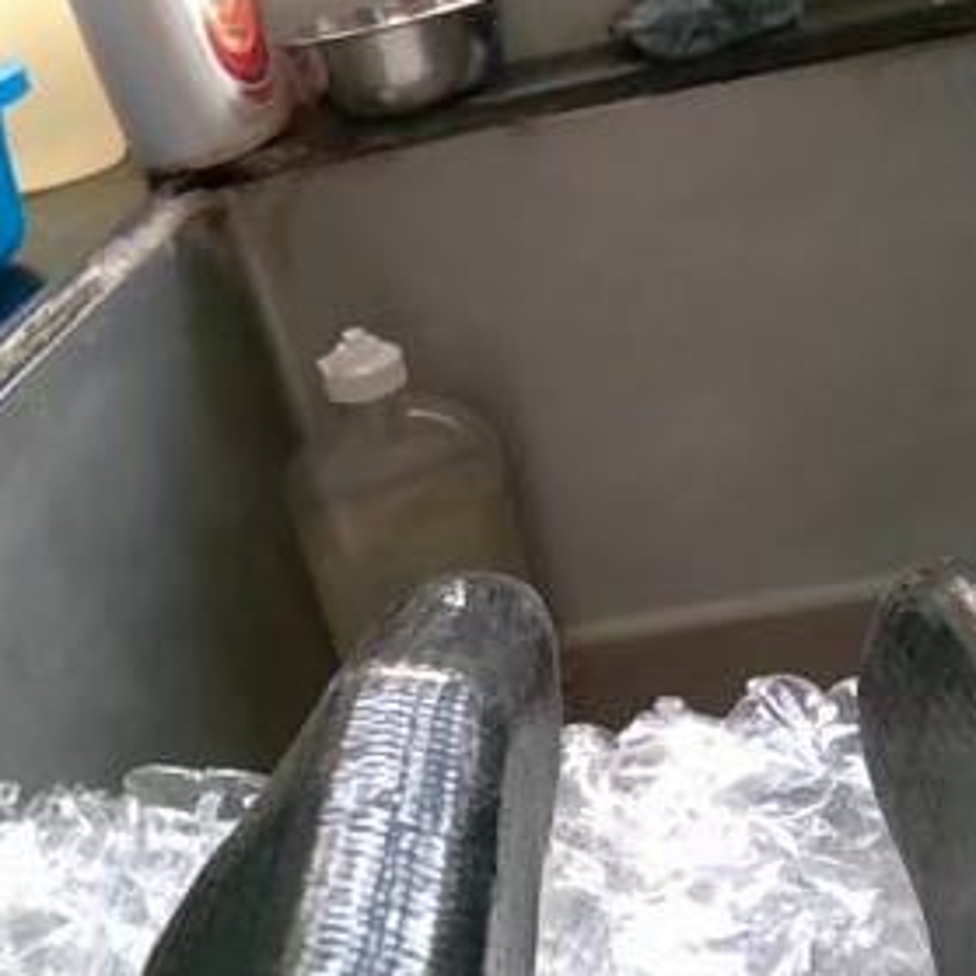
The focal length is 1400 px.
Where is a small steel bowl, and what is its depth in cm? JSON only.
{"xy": [411, 54], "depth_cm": 49.8}
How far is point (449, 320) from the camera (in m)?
0.54
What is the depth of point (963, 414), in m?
0.55
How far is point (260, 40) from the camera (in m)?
0.52
